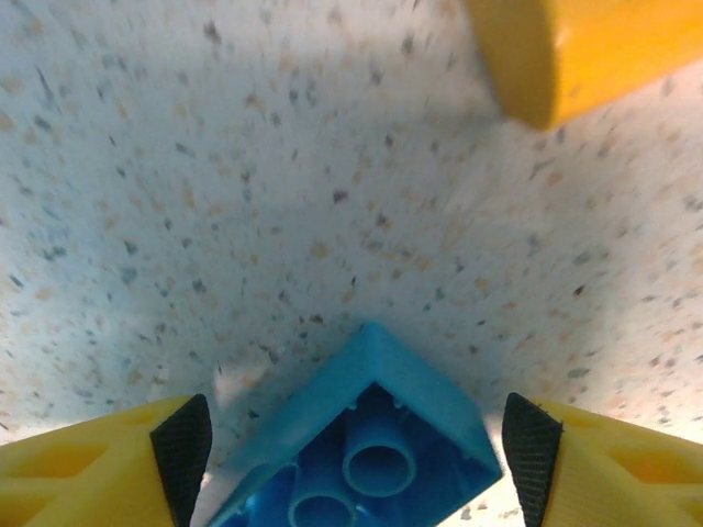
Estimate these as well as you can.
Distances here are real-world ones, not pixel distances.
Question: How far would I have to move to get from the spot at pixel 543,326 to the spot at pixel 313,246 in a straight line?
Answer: roughly 5.1 cm

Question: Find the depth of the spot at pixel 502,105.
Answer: roughly 7.4 cm

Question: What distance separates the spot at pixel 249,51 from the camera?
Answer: roughly 7.4 cm

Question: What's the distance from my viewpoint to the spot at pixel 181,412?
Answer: roughly 7.9 cm

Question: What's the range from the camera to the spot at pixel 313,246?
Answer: roughly 8.6 cm

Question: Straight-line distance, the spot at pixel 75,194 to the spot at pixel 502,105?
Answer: roughly 8.3 cm

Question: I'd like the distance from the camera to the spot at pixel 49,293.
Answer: roughly 9.1 cm

